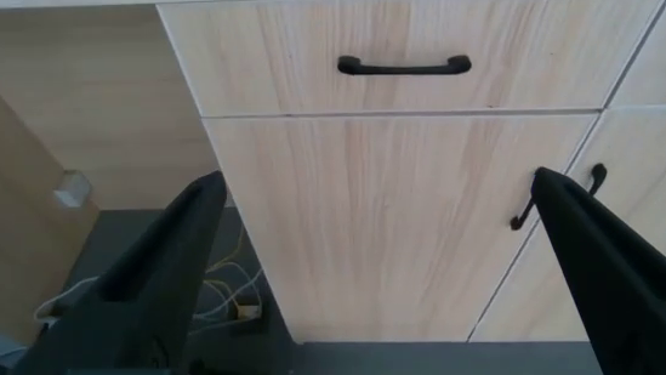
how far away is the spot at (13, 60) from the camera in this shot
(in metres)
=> Close to 0.963 metres.
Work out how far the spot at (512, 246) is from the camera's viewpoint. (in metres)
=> 0.680 metres, roughly.
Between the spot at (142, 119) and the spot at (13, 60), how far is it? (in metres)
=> Around 0.290 metres.
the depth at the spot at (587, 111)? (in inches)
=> 17.2 inches or so.
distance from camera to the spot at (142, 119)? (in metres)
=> Maybe 1.098 metres.
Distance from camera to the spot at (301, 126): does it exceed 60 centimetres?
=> no
